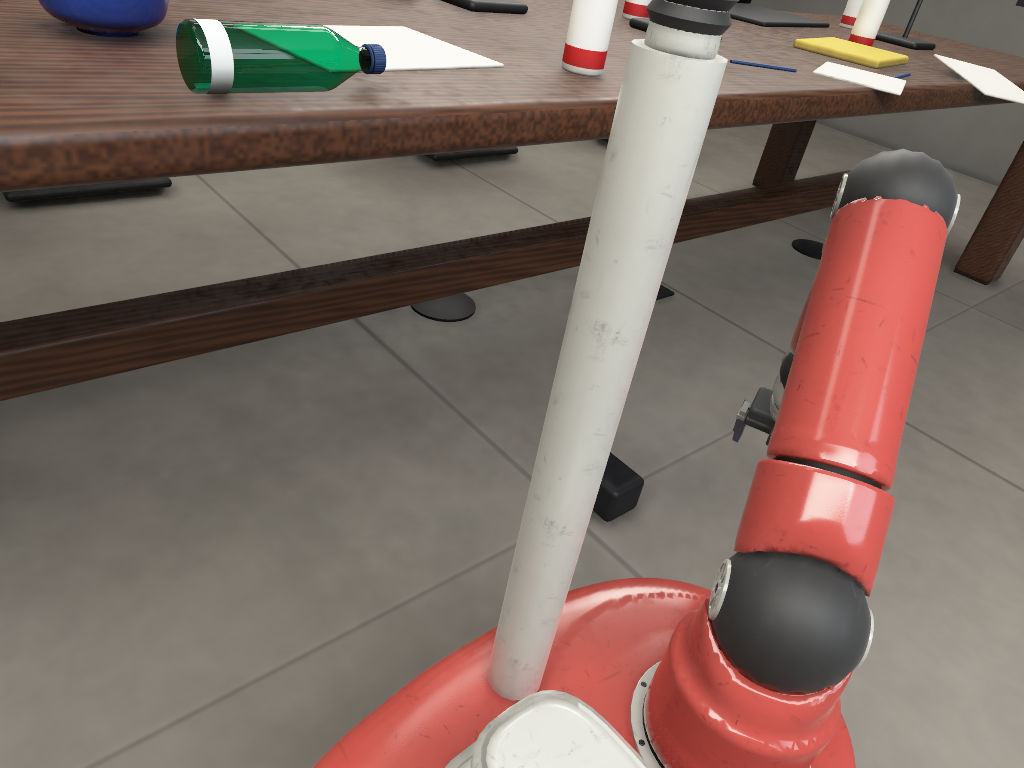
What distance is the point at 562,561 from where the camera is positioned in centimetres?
56.6

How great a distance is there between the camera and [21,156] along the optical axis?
0.601m

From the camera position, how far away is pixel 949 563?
1.445m

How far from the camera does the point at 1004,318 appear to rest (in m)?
2.545

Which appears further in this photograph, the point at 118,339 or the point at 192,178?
the point at 192,178

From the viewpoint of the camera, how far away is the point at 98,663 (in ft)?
3.283

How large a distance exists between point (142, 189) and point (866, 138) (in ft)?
14.026

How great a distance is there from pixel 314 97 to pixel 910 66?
5.824 feet

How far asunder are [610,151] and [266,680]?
0.911 meters

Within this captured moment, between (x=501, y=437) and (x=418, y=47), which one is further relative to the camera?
(x=501, y=437)

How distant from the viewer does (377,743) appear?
618mm

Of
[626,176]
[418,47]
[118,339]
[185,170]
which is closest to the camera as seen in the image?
[626,176]

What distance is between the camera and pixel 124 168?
2.153 ft

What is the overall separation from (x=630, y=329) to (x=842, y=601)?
0.264m

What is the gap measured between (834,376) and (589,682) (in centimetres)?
36.4

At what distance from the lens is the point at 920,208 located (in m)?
0.610

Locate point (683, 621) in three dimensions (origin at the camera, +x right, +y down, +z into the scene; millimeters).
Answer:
(152, 211, 645)

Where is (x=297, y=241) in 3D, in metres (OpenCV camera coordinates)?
(-0.640, -0.425, 2.172)

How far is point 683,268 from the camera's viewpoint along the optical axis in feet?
8.080

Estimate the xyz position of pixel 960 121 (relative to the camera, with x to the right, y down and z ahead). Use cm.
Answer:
(260.6, -152.5, 422.8)

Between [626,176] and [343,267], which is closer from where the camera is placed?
[626,176]

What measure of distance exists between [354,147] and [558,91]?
350 mm

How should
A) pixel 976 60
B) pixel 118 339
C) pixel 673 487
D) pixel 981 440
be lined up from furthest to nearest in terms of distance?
pixel 976 60, pixel 981 440, pixel 673 487, pixel 118 339
